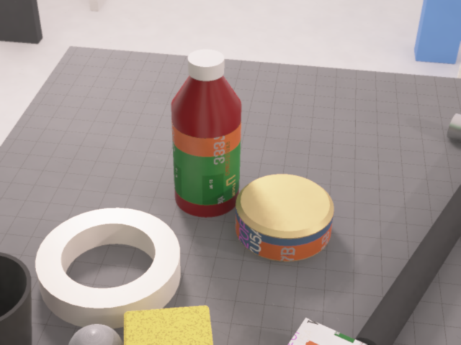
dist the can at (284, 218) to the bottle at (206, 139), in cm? 9.3 centimetres
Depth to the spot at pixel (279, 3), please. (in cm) 263.5 centimetres
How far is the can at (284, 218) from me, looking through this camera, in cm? 60.3 centimetres
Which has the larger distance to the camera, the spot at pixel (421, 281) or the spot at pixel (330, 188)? The spot at pixel (330, 188)
